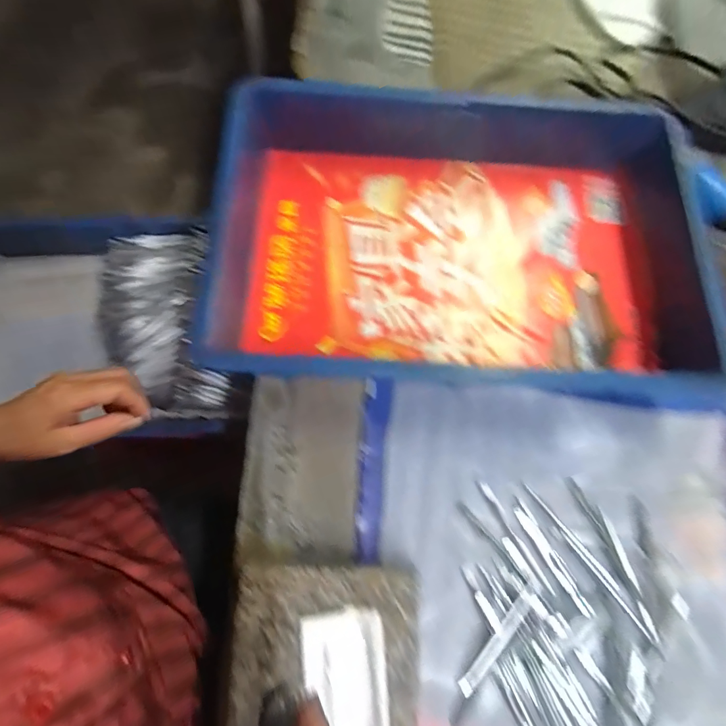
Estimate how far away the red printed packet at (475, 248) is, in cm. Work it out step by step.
Edge pixels: (251, 253), (644, 276)
Real size ≈ 40.5 cm
Size in pixels = √((644 - 251)² + (276 - 253)²) = 394 px
Focal length ≈ 400 px
Depth = focal length × real size / size in pixels = 400 × 40.5 / 394 = 41.1 cm
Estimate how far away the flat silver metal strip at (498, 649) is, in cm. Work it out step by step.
Edge pixels: (534, 592), (461, 694)
Real size ≈ 9.8 cm
Size in pixels = √((534 - 461)² + (694 - 592)²) = 125 px
Depth = focal length × real size / size in pixels = 400 × 9.8 / 125 = 31.4 cm
